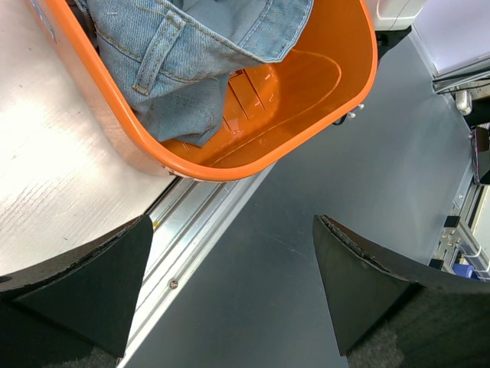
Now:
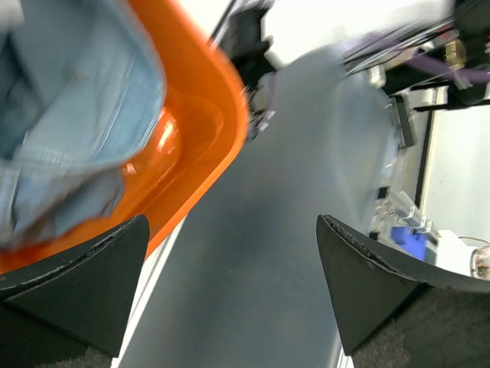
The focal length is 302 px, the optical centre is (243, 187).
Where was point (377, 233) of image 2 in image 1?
[440, 261]
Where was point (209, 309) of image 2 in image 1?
[264, 282]
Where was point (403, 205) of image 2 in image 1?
[470, 241]
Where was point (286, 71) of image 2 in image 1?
[380, 71]
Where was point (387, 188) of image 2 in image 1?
[457, 217]
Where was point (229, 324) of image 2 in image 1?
[279, 305]
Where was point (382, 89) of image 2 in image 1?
[464, 118]
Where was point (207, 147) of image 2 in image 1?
[316, 100]
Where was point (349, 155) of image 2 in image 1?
[424, 173]
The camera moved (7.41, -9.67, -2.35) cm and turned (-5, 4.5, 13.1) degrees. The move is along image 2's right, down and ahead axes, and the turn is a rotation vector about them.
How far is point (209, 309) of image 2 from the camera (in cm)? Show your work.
Same point in image 1: (264, 282)
Lens distortion: small
Corrected for the turn = (264, 282) rotated by (5, -4.5, -13.1) degrees = (258, 249)
Disparity in y = 249 − 309 = -60 px
Pixels from centre = 249 − 187 = 62 px
Depth = (focal length × move down − pixels from centre × move ahead) / disparity = (302 × (-9.67) − 62 × (-2.35)) / (-60) = (-2920.34 − (-145.7)) / (-60) = -2774.64 / (-60) = 46.2 cm
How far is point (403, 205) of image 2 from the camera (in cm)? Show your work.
Same point in image 1: (470, 241)
Lens distortion: small
Corrected for the turn = (470, 241) rotated by (5, -4.5, -13.1) degrees = (437, 165)
Disparity in y = 165 − 205 = -40 px
Pixels from centre = 165 − 187 = -22 px
Depth = (focal length × move down − pixels from centre × move ahead) / disparity = (302 × (-9.67) − (-22) × (-2.35)) / (-40) = (-2920.34 − 51.7) / (-40) = -2972.04 / (-40) = 74.3 cm
